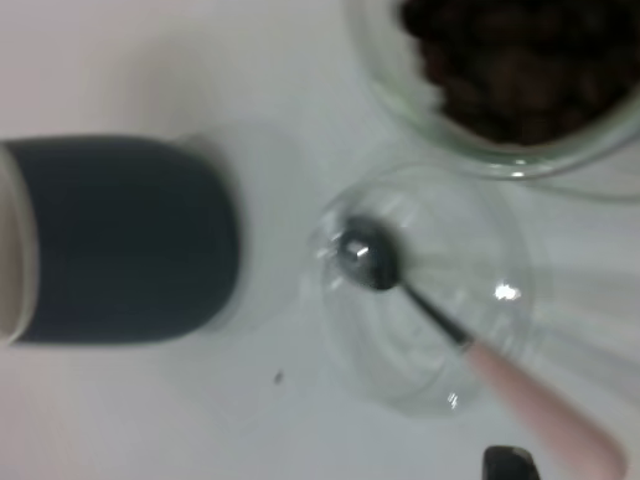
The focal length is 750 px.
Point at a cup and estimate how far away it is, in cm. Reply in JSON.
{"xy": [119, 240], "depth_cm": 28.5}
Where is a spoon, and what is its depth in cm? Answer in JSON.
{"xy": [367, 252], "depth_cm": 27.6}
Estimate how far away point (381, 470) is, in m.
0.288
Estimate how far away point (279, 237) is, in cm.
31.2
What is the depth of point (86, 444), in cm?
46.2
